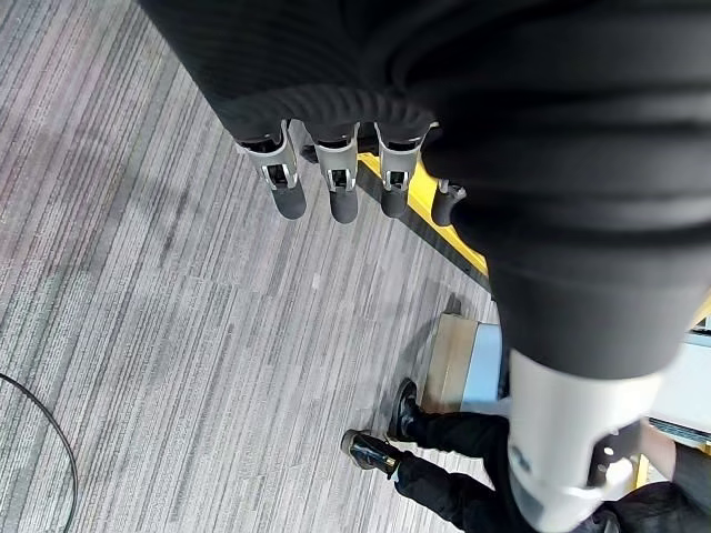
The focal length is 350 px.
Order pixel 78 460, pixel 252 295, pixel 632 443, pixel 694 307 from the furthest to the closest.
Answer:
pixel 252 295, pixel 78 460, pixel 632 443, pixel 694 307

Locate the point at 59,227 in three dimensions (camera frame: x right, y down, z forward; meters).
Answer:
(-0.415, -0.081, 0.476)

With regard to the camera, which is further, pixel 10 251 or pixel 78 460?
pixel 78 460

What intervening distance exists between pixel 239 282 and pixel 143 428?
0.297 meters

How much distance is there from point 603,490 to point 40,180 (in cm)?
63.8

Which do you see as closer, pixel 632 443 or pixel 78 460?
pixel 632 443

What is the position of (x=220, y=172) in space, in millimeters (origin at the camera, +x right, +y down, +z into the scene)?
(-256, -204, 625)

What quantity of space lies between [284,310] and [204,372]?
205 millimetres

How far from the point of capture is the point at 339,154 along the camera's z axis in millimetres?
148

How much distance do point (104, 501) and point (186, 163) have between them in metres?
0.570

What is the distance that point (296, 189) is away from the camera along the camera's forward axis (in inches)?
6.33

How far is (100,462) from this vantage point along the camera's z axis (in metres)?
0.554

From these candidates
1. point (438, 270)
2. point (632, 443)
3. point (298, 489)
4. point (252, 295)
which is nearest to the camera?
point (632, 443)

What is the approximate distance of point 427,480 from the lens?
0.925 metres

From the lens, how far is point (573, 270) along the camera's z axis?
0.059 metres

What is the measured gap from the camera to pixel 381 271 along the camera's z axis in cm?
102.3

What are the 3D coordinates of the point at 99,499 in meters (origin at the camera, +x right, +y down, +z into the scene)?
(-0.426, 0.344, 0.560)

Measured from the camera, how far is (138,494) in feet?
1.986

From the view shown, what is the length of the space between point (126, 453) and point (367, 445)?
590 mm

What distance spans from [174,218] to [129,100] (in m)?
0.177

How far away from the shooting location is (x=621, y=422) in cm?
8.1

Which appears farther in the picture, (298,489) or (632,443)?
(298,489)

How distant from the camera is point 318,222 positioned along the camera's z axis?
2.692ft
